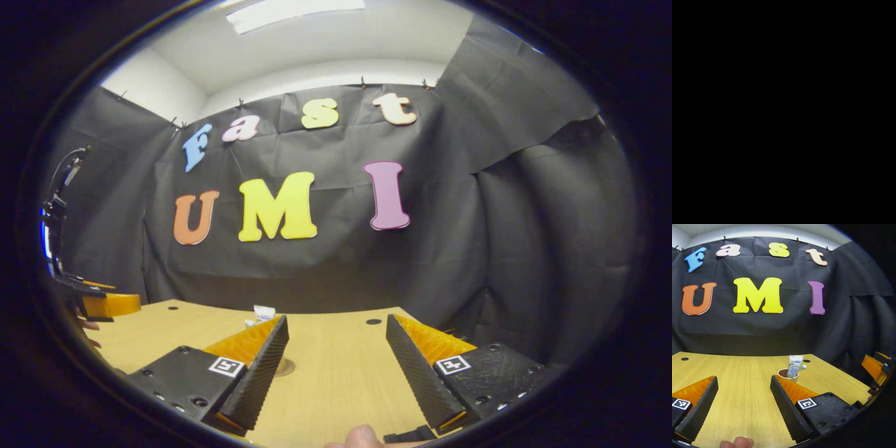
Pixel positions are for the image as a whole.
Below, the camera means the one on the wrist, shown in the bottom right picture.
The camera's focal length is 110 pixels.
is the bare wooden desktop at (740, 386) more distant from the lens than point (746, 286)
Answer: no
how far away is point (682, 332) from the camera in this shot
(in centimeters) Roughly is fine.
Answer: 46 cm
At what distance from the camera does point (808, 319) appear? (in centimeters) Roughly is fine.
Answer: 72 cm
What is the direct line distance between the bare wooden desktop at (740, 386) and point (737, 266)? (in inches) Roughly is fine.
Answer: 30 in
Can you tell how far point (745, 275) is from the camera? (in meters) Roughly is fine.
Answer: 0.54 m
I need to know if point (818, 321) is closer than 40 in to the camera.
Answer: yes
